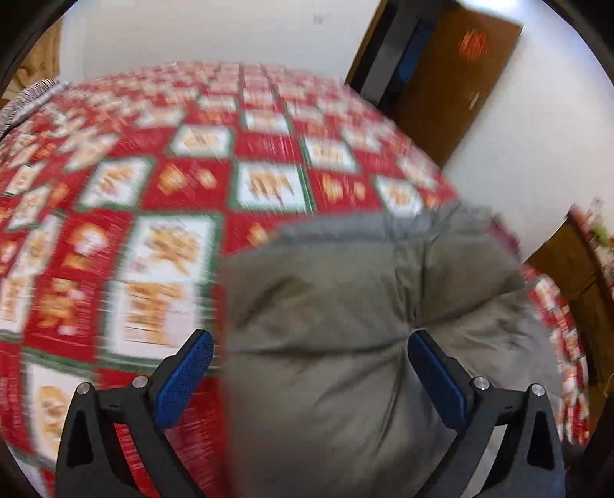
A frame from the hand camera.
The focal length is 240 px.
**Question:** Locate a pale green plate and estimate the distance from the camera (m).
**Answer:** Not found.

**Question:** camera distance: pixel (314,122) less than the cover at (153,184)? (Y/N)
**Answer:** N.

